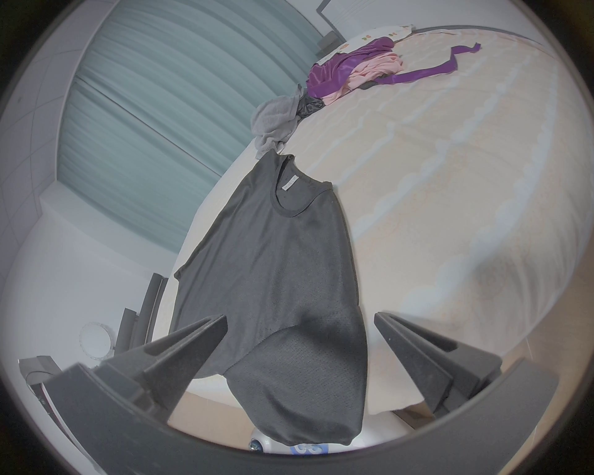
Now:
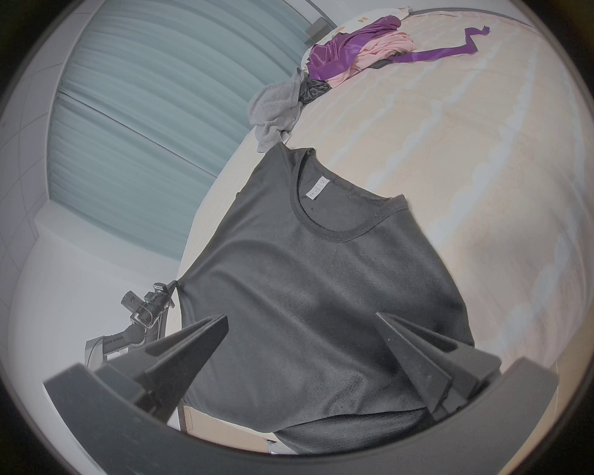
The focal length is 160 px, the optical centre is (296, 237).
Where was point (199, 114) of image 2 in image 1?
[209, 114]
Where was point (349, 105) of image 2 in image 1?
[331, 124]
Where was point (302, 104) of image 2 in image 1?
[299, 118]
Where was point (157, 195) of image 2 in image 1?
[160, 187]
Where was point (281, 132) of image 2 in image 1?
[277, 143]
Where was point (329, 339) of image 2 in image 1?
[276, 294]
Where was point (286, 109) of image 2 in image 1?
[283, 122]
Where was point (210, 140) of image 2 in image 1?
[217, 140]
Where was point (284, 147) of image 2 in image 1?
[274, 153]
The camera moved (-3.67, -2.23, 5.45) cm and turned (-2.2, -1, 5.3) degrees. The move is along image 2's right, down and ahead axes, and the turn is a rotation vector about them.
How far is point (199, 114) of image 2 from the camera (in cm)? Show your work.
Match in image 1: (209, 114)
Lens distortion: too large to triangulate
Estimated depth ≈ 105.7 cm
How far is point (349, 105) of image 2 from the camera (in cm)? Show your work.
Match in image 1: (331, 124)
Lens distortion: too large to triangulate
Estimated depth ≈ 22.3 cm
